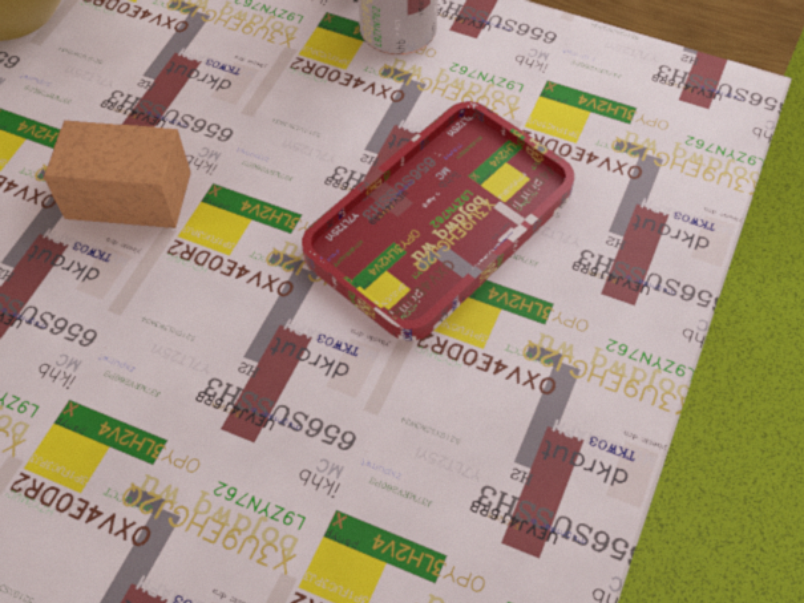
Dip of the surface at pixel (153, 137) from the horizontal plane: 0°
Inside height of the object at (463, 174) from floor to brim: 0.9 centimeters
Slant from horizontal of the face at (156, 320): 0°
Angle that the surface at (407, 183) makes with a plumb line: 90°
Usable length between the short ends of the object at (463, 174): 14.7 centimeters
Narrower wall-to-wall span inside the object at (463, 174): 8.6 centimeters
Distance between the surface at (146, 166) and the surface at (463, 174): 19.0 centimeters
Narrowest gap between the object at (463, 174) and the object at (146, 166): 8.1 centimeters
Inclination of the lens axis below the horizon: 59°
